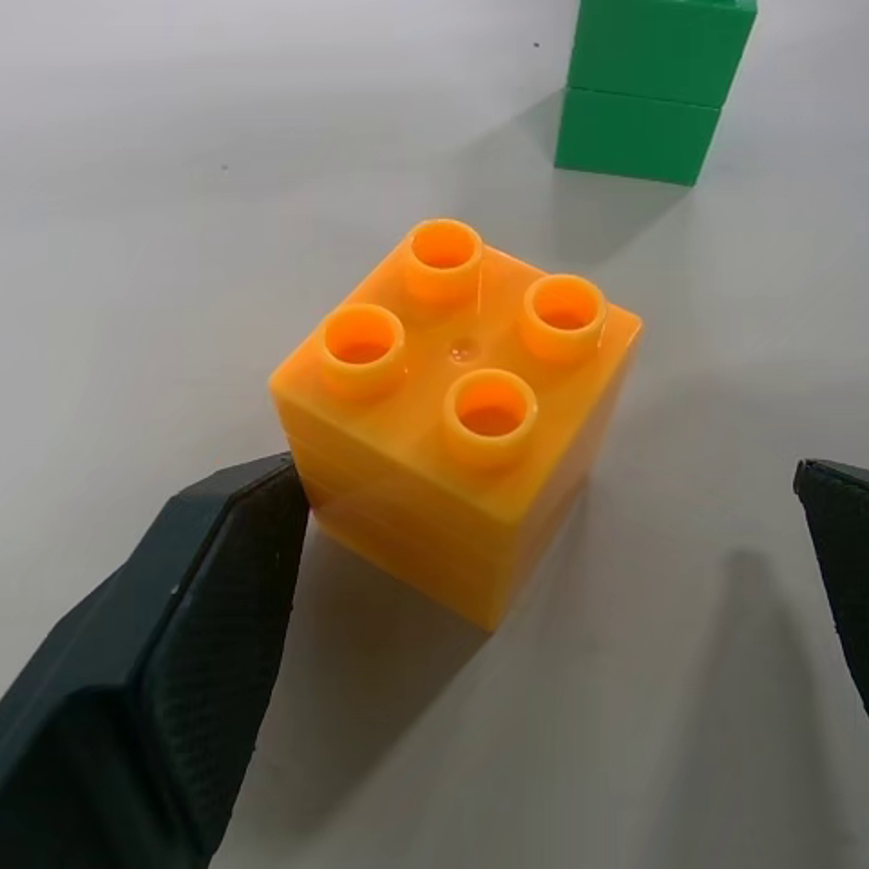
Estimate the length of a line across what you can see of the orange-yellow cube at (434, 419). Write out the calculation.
Physical span ≈ 4.6 cm
Opposite edges: (354, 551), (528, 267)
Apparent span = √((528 − 354)² + (551 − 267)²) = 333 px
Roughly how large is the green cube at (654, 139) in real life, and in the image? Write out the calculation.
Physical span ≈ 3.0 cm
Opposite edges: (562, 127), (707, 147)
Apparent span = √((707 − 562)² + (147 − 127)²) = 146 px
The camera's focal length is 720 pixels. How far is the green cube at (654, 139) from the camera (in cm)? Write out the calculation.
Depth = focal length × physical span ÷ apparent span = 720 × 3.0 ÷ 146 = 14.8 cm
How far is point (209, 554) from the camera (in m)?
0.07
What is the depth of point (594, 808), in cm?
8.7
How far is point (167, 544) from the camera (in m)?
0.07
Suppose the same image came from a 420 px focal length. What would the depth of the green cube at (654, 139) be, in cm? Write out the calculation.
Depth = focal length × physical span ÷ apparent span = 420 × 3.0 ÷ 146 = 8.6 cm
